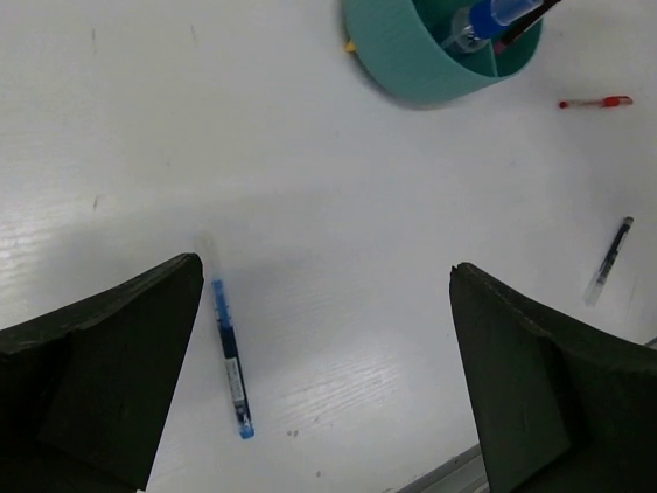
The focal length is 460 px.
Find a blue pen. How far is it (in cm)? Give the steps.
Pixel: (239, 384)
Edge pixels: (202, 234), (250, 437)
Span in pixels = √((250 − 202)² + (437 − 234)²) = 209 px
Real span ≈ 14.4 cm
Depth = focal length × real span / span in pixels = 460 × 14.4 / 209 = 31.7 cm
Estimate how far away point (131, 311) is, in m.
0.103
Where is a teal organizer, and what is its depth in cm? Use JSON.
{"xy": [392, 2], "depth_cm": 31.5}
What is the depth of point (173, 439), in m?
0.296
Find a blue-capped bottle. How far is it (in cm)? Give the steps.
Pixel: (480, 22)
Edge pixels: (480, 1), (502, 30)
Span in pixels = √((502 − 480)² + (30 − 1)²) = 36 px
Real span ≈ 2.3 cm
Depth = focal length × real span / span in pixels = 460 × 2.3 / 36 = 29.4 cm
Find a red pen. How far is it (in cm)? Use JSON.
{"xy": [615, 101], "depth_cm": 58.0}
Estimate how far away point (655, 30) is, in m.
0.663
